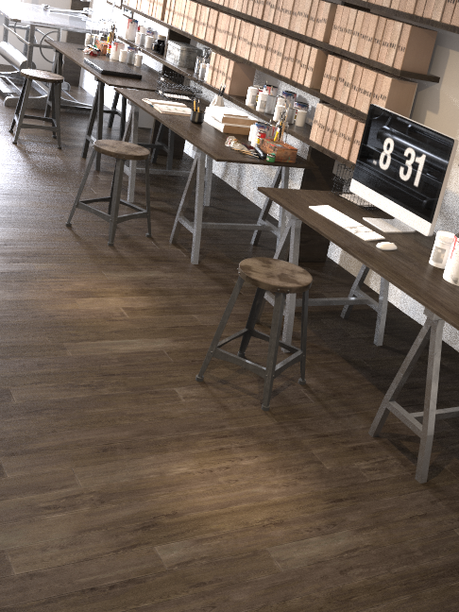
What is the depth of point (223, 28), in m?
5.832
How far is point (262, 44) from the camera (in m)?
5.413
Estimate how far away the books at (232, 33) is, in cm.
576.5
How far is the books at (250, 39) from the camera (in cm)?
555.5
